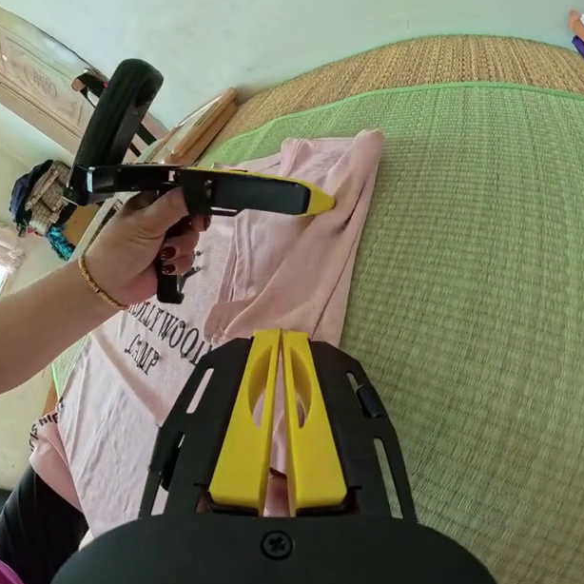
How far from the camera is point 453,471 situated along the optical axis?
0.094m

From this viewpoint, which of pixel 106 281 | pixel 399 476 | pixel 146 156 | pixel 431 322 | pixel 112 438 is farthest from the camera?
pixel 146 156

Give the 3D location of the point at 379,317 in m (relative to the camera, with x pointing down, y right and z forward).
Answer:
(0.014, 0.055, 0.160)

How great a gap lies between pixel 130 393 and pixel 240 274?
0.195 m

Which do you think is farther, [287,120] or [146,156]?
[146,156]

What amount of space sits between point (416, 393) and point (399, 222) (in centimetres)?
12.3

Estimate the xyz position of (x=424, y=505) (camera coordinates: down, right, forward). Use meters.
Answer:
(0.099, 0.067, 0.091)

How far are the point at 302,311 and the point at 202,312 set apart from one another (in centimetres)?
12.5

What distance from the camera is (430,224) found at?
173 millimetres

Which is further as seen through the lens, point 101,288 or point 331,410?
point 101,288

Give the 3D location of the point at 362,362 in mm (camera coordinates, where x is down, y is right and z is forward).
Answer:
(41, 43, 151)

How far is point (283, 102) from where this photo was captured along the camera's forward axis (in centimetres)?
46.9

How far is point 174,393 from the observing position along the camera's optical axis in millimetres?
224

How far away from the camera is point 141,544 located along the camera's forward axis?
0.031m

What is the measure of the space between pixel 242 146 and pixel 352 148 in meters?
0.293

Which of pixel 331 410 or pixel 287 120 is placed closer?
pixel 331 410

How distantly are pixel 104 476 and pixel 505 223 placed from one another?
0.453 m

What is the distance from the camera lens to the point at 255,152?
397mm

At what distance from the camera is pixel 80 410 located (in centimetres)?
32.2

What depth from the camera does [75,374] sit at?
0.402 meters

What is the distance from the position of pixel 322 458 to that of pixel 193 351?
208mm

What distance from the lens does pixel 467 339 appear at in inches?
4.90

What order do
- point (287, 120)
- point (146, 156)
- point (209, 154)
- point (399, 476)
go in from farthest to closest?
1. point (146, 156)
2. point (209, 154)
3. point (287, 120)
4. point (399, 476)
